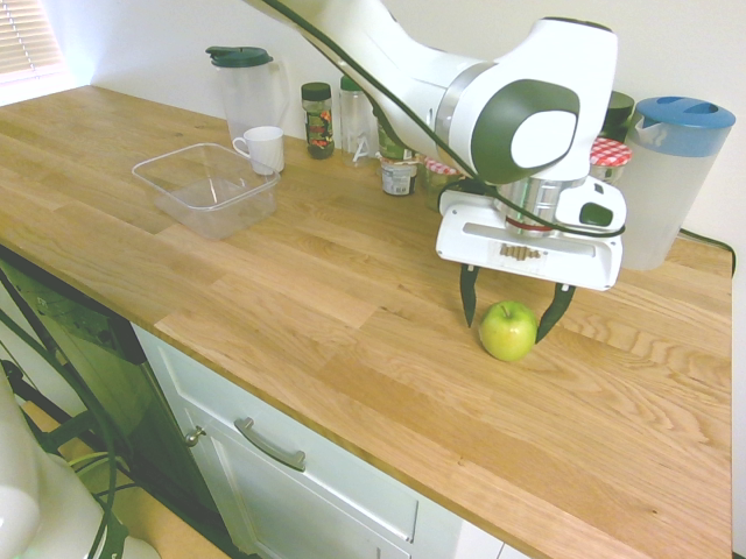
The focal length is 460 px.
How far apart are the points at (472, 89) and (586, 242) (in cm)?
21.6
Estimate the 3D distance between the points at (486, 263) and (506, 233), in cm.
4.4
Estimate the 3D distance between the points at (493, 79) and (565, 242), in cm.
20.7
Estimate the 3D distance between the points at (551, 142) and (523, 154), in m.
0.028
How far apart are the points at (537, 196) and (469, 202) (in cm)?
8.1
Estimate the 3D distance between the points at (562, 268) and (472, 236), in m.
0.102
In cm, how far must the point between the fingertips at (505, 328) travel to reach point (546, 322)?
5.6
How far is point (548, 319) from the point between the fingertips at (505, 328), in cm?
6.0
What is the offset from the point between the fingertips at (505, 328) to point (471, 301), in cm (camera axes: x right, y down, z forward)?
-4.7, -3.7, -1.6
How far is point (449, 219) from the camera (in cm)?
51.5
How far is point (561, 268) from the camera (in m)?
0.496
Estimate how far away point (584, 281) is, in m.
0.494
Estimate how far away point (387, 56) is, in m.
0.395
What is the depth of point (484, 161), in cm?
36.2
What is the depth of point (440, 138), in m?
0.386
